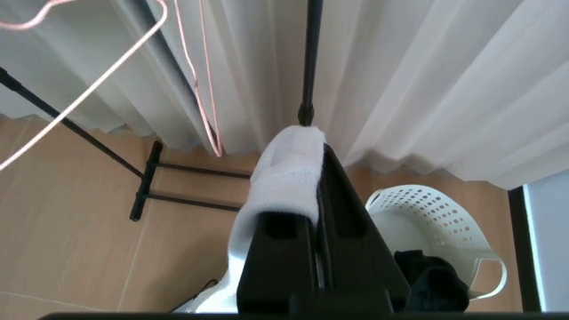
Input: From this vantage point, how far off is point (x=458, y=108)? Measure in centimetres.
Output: 85
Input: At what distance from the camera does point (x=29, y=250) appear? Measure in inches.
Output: 51
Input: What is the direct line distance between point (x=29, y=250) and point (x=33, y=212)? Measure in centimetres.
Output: 18
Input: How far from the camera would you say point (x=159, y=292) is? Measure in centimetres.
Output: 123
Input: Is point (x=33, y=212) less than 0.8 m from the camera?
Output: No.
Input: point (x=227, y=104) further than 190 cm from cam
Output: No.
